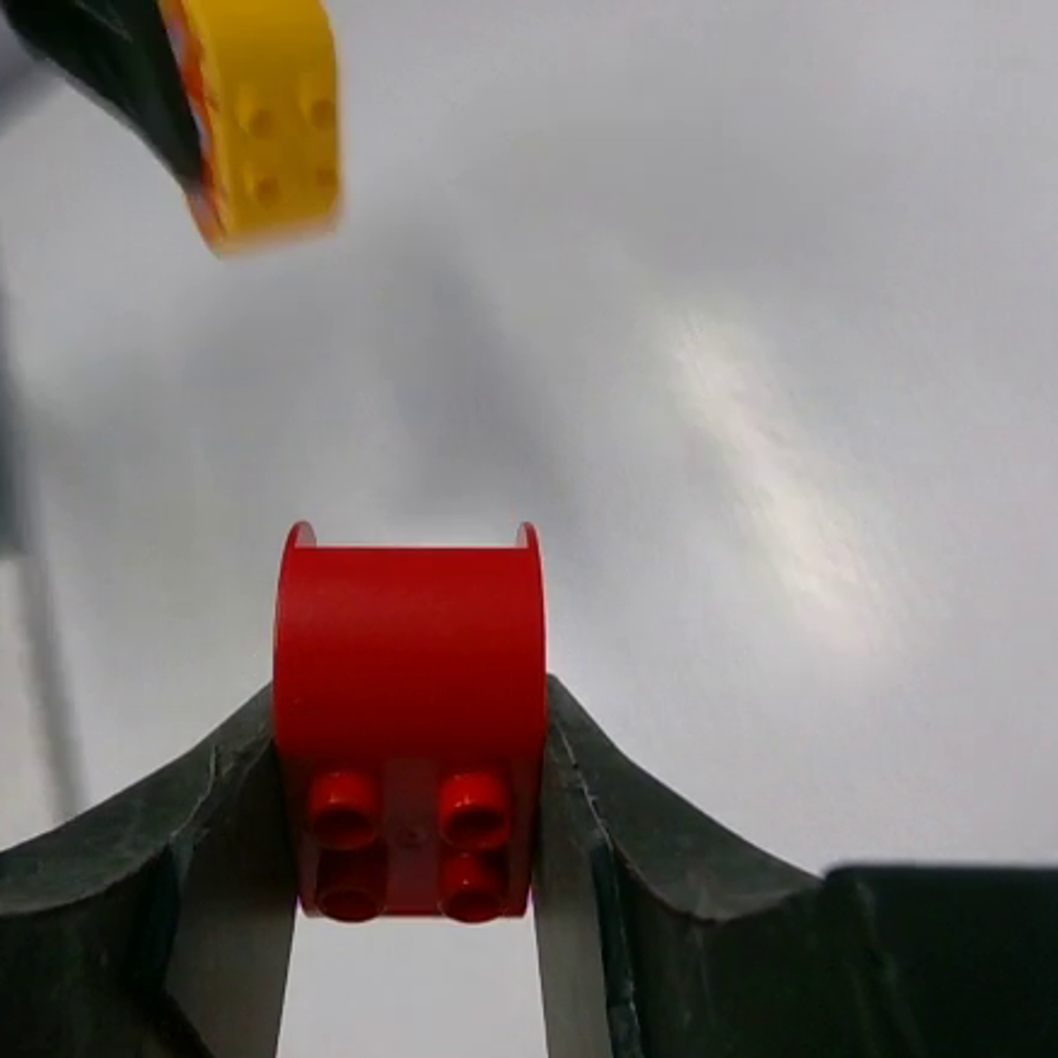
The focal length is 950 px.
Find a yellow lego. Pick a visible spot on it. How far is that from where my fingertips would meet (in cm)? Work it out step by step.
Where the fingertips would meet: at (417, 693), depth ≈ 14.9 cm
Yellow lego: at (257, 59), depth ≈ 21.2 cm
Forward = object depth - fingertip depth = 21.2 - 14.9 = 6.3 cm
Right of the fingertips ≈ -3.8 cm
Down from the fingertips ≈ -13.5 cm
Straight-line distance = sqrt(forward^2 + right^2 + down^2) = sqrt(6.3^2 + (-3.8)^2 + (-13.5)^2) = 15.4 cm
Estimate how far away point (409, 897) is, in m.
0.13
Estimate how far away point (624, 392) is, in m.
0.44
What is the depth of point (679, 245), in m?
0.45
